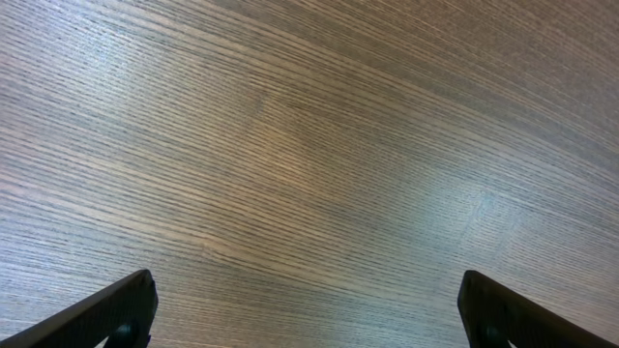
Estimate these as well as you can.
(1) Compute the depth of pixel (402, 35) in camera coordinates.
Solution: 17.9 centimetres
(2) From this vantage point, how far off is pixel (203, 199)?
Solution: 17.5 centimetres
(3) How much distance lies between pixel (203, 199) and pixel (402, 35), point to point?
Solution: 14.6 centimetres
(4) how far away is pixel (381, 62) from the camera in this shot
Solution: 18.0 centimetres
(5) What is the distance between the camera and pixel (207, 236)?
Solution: 18.0 centimetres
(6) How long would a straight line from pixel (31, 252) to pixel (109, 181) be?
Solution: 5.5 centimetres
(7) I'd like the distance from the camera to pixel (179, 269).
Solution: 18.1 centimetres
